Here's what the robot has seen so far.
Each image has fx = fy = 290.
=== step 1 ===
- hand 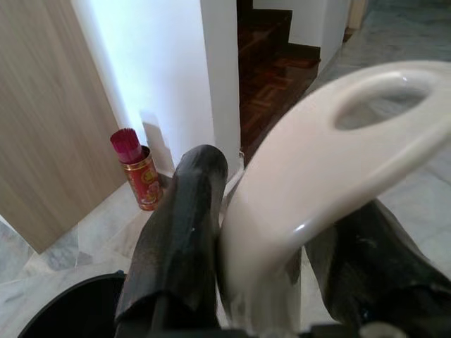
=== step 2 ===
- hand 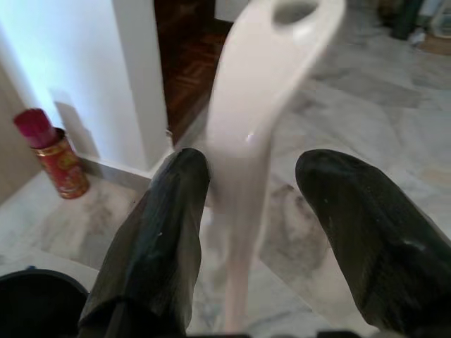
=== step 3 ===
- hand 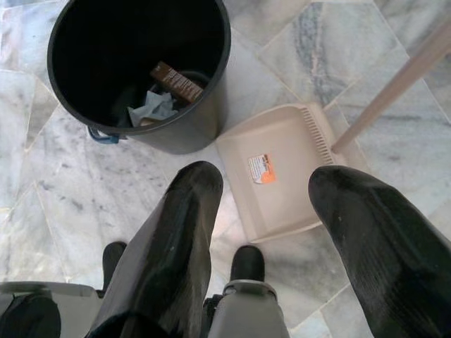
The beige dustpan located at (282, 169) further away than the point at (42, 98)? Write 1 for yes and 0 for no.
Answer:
0
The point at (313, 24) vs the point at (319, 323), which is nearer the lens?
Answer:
point at (319, 323)
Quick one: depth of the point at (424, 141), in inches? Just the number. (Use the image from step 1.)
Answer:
2.5
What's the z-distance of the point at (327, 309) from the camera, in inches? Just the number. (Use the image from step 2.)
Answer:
30.6
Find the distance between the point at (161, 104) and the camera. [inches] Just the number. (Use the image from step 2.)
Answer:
34.8
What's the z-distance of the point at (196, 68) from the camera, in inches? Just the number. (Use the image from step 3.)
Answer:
26.0
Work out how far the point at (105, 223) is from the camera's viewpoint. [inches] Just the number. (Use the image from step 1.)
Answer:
41.0
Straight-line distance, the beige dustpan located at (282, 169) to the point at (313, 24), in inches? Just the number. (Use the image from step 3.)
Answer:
15.2
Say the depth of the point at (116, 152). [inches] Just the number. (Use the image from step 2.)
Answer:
36.6
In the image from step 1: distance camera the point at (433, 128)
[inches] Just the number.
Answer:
2.5
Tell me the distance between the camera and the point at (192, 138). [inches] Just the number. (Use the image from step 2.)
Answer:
46.5
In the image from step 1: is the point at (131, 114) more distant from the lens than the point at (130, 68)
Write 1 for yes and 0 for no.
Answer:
1
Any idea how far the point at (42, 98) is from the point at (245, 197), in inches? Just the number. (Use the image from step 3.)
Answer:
24.4
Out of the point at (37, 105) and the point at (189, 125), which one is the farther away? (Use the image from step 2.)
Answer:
point at (189, 125)
